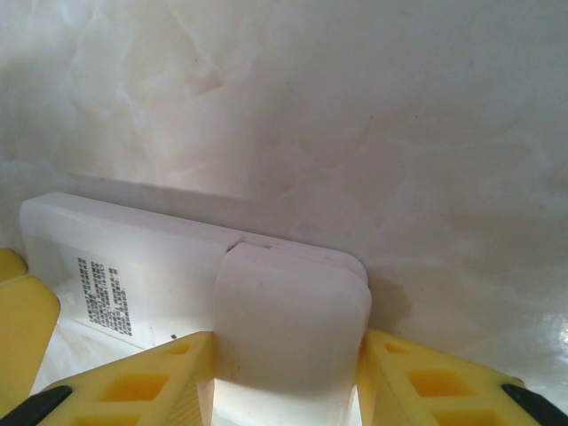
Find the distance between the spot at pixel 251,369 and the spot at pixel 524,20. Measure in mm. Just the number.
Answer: 98
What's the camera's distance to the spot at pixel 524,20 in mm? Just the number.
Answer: 65
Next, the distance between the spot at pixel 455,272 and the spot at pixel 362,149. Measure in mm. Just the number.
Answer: 37
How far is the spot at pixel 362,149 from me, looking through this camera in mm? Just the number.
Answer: 84
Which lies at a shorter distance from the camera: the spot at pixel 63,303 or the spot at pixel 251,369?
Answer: spot at pixel 251,369
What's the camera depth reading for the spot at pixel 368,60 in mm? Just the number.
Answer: 78
